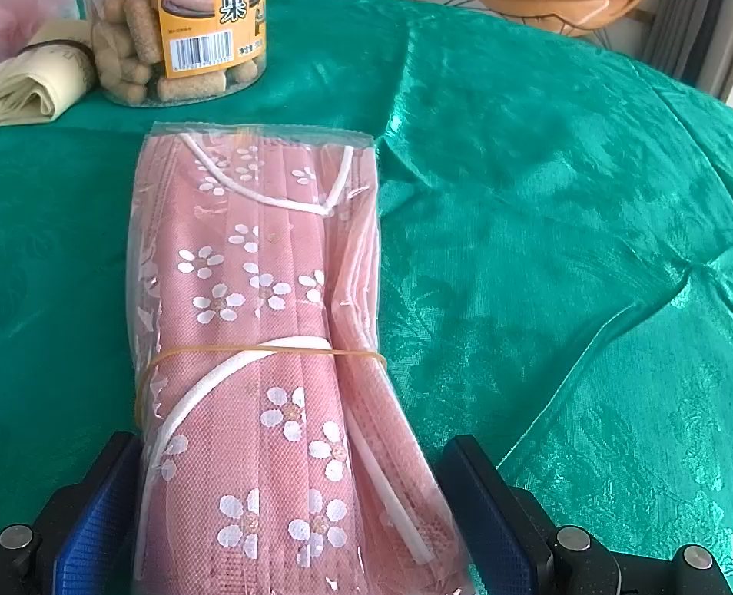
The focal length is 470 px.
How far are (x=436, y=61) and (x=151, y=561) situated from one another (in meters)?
0.324

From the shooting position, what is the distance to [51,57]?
7.86 inches

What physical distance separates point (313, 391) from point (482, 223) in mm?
115

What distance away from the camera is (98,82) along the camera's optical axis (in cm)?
23.6

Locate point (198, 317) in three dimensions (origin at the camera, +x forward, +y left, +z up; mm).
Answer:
(103, 38, -4)

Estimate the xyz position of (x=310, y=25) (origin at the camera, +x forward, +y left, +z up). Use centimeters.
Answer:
(32.4, 3.6, 21.1)

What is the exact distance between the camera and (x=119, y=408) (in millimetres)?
114

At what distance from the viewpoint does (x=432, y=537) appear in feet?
0.278

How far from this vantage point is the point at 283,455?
0.278 ft

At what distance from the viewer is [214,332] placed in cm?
10.1

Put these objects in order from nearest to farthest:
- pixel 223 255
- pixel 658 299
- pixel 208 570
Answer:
pixel 208 570 < pixel 223 255 < pixel 658 299

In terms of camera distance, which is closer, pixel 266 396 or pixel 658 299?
pixel 266 396

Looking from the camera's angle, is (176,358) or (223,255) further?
(223,255)

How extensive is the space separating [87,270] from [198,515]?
0.110m

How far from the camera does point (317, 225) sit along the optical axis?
13.4 cm

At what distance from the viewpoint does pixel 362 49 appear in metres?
0.295

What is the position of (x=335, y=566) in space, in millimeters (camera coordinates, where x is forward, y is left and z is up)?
(76, 4, -48)

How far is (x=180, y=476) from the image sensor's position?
78mm

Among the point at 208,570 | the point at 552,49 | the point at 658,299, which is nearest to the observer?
the point at 208,570

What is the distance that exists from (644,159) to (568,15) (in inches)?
54.89

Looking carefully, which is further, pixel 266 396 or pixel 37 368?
pixel 37 368

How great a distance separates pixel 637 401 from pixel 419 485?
93 millimetres

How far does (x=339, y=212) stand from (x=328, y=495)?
0.086 meters
